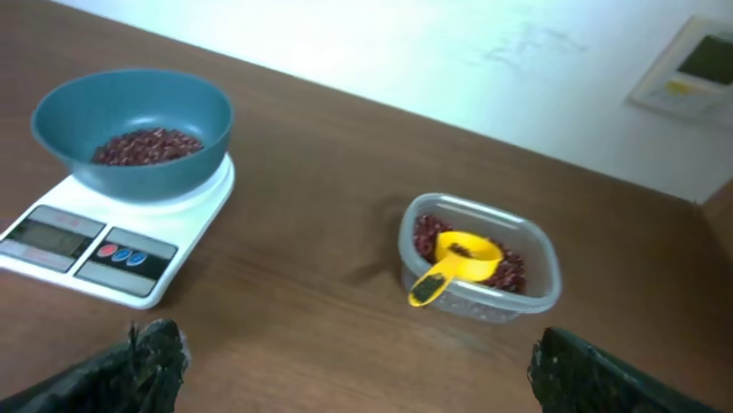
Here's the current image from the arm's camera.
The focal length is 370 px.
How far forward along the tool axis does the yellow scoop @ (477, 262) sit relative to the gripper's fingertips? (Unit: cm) About 23.1 cm
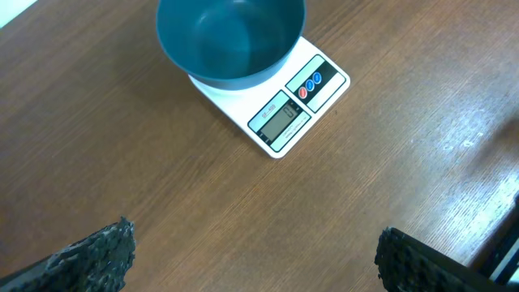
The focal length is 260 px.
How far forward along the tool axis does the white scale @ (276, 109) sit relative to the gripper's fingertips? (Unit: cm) About 26.3 cm
